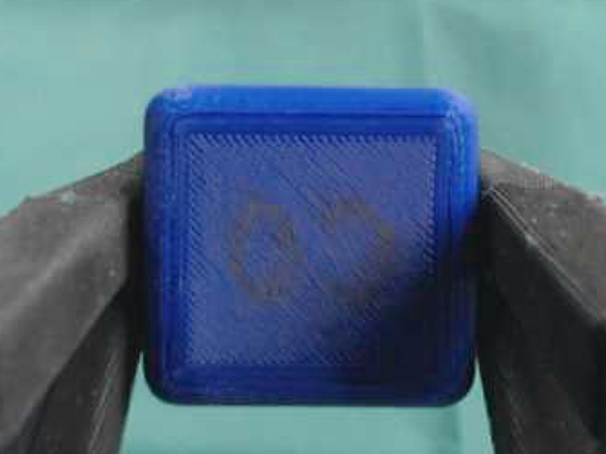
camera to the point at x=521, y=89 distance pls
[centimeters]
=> 58.2
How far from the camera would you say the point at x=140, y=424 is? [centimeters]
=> 47.4
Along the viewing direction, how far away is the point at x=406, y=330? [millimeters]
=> 141
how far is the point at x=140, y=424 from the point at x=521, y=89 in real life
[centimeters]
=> 25.6
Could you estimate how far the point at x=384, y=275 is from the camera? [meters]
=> 0.139
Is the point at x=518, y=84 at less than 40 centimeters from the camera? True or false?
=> false
